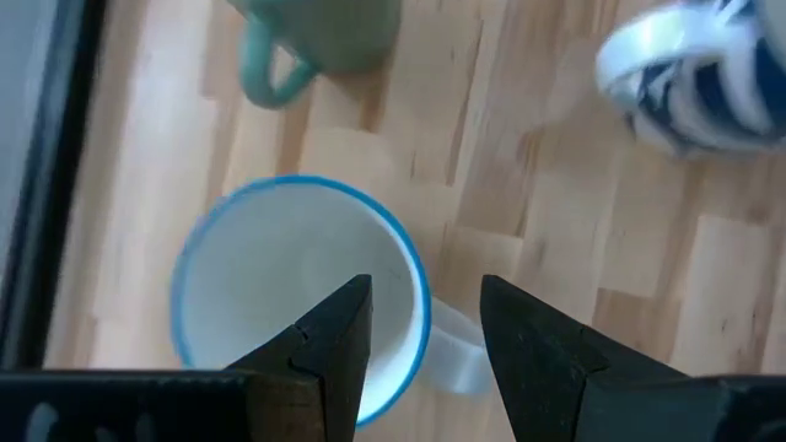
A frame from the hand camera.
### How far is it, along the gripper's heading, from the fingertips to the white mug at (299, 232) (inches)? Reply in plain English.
Along where the gripper points, the separation between its tips and the white mug at (299, 232) is 1.3 inches.

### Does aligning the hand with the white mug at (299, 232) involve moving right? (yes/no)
No.

